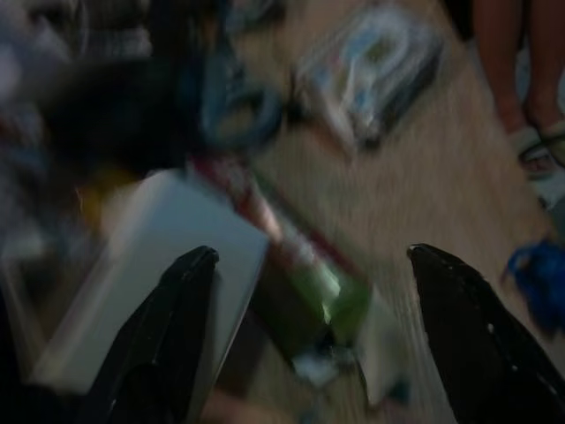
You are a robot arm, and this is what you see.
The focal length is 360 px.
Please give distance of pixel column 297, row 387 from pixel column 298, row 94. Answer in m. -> 0.177 m.
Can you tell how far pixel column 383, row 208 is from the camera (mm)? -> 192 mm.
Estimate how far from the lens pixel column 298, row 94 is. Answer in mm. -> 243 mm.
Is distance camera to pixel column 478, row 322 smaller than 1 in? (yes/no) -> No.
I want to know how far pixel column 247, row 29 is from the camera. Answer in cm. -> 34.0 cm.
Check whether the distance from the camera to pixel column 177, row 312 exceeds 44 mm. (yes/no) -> Yes.
